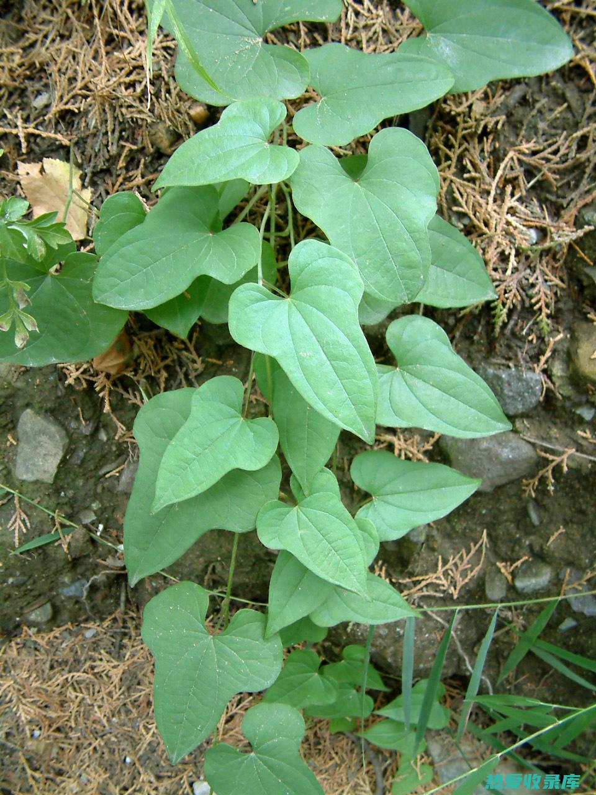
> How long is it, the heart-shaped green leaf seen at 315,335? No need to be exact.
3in
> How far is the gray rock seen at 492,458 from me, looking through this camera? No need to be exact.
14in
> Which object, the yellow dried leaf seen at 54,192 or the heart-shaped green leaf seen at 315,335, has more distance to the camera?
The yellow dried leaf
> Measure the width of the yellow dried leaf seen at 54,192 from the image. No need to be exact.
1in
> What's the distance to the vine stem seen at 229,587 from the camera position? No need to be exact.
13in
